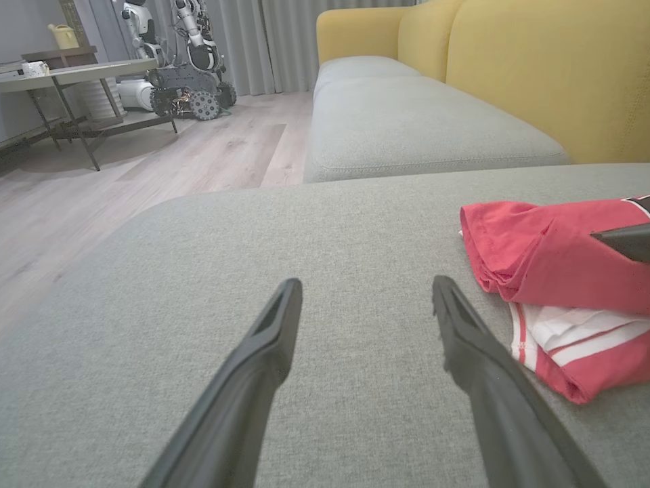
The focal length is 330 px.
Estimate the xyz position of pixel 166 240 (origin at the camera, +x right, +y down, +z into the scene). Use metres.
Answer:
(-0.176, -0.003, 0.392)

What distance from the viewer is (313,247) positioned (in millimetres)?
329

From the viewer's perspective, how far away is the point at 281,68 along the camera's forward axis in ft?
11.221

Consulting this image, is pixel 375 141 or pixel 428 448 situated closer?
pixel 428 448

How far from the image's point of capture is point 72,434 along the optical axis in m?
0.207

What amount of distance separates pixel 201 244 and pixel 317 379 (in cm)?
22.0

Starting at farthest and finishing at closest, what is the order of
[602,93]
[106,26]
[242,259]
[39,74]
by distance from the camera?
[106,26], [39,74], [602,93], [242,259]

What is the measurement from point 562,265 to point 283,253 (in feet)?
0.763

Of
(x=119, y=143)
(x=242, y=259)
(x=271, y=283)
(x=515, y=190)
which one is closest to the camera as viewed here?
(x=271, y=283)

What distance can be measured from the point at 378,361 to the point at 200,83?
9.851 ft

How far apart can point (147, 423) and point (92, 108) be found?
3377 millimetres

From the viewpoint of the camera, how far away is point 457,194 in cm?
39.6

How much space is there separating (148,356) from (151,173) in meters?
1.697

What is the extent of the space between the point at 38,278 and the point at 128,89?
255.3 cm

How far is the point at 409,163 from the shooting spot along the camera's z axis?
2.090 ft

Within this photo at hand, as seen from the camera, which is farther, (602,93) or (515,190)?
(602,93)

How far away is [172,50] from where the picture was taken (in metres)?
3.128

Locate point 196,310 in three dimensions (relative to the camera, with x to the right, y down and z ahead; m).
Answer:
(-0.103, 0.054, 0.278)

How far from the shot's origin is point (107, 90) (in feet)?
8.874

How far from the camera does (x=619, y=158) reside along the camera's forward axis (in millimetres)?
587

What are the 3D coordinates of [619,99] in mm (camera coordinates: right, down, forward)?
(553, -276, 558)

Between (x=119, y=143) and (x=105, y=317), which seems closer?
(x=105, y=317)

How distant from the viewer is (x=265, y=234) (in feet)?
1.198
